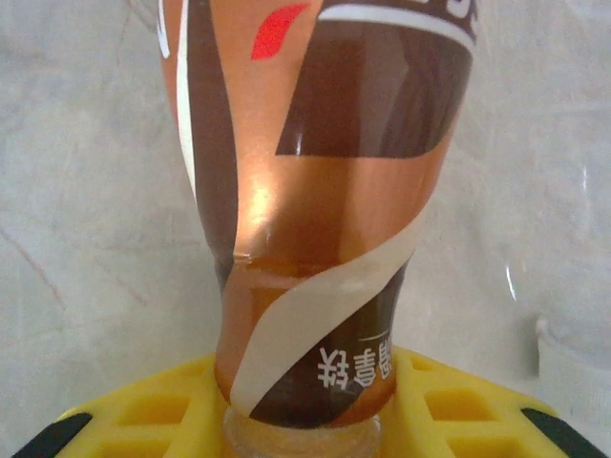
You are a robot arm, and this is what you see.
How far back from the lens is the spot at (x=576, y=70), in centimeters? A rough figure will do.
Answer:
14
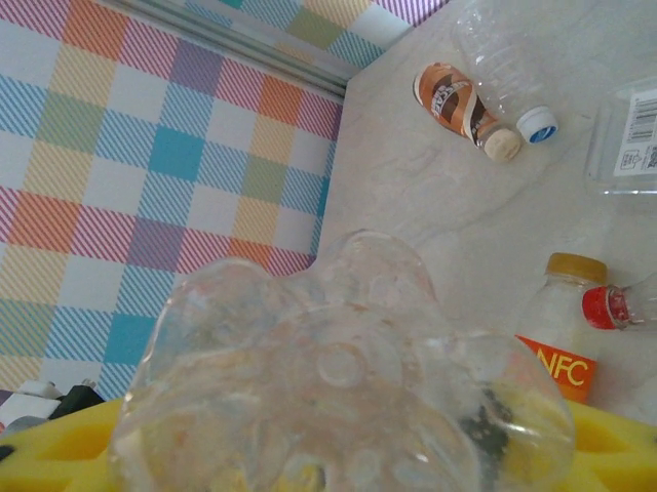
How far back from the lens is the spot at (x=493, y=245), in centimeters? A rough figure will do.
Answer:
43
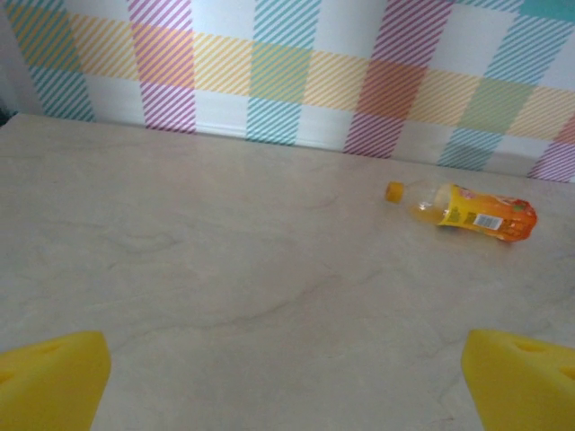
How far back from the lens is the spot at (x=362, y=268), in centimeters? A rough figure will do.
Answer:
45
